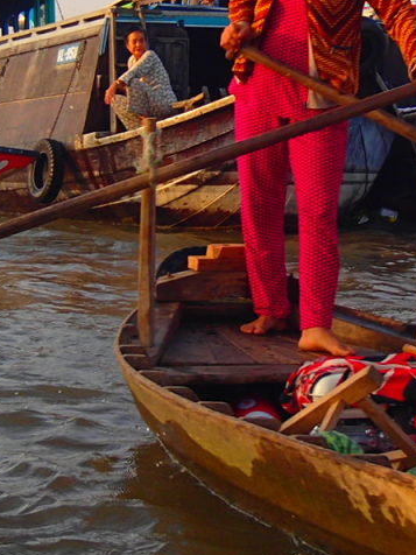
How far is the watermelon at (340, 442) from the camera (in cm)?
275.2
